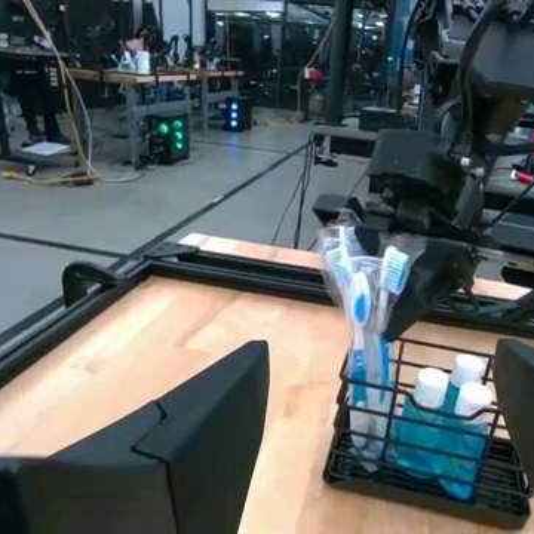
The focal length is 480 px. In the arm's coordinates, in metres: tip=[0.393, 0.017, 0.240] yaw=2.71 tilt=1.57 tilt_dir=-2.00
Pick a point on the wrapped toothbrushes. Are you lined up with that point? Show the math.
Wrapped toothbrushes: pixel (361, 303)
Going straight down, the gripper lands: below the picture
Error right in the picture ≈ 0.011 m
Error up in the picture ≈ 0.168 m
Picture right, in the arm's axes = (cos(yaw), sin(yaw)) = (cos(2.71), sin(2.71)) = (-0.908, 0.418)
Picture up, in the arm's axes = (-sin(yaw), cos(yaw)) = (-0.418, -0.908)
Move = error right × picture right + error up × picture up = 0.011 × (-0.908, 0.418) + 0.168 × (-0.418, -0.908) = (-0.080, -0.148) m
Target = tip + move = (0.393, 0.017) + (-0.080, -0.148) = (0.313, -0.131) m
Distance to move = √((-0.080)² + (-0.148)²) = 0.168 m
Lined up (within 0.02 m)? 0.168 ≥ 0.02, so no
